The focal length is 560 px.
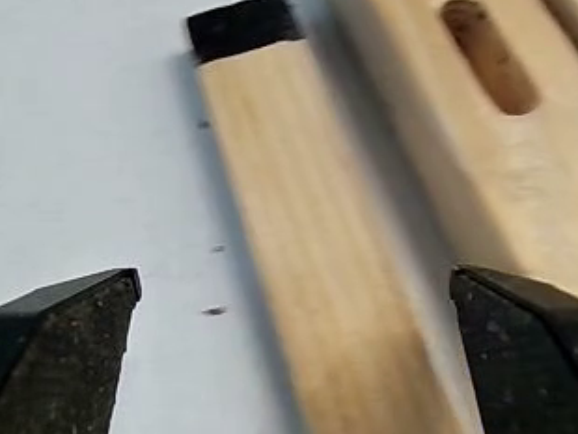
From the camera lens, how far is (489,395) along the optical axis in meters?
0.083

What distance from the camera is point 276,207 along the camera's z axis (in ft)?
0.417

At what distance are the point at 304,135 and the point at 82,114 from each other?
2.41 inches

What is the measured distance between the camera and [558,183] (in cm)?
11.5

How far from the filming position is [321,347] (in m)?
0.112

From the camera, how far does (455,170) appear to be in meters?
0.122

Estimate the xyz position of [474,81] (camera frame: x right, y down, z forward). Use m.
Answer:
(0.042, -0.030, 0.130)

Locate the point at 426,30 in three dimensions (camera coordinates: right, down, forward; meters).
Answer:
(0.032, -0.044, 0.137)

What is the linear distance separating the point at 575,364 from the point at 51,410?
0.201ft

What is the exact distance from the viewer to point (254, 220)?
0.126 metres

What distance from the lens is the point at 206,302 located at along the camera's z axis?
0.127m

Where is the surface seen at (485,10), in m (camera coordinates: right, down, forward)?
(0.048, -0.050, 0.141)

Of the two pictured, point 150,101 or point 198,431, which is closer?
point 198,431

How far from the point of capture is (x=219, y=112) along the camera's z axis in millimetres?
140

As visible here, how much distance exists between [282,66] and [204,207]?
0.138 ft

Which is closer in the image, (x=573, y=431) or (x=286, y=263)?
(x=573, y=431)

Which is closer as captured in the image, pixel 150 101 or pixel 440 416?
pixel 440 416

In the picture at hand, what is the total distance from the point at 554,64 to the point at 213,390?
10.6 centimetres

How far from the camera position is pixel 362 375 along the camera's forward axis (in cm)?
10.9

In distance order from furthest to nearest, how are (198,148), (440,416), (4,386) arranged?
(198,148) > (440,416) > (4,386)

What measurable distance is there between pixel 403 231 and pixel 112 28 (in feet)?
0.337

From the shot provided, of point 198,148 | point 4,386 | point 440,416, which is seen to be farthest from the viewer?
point 198,148
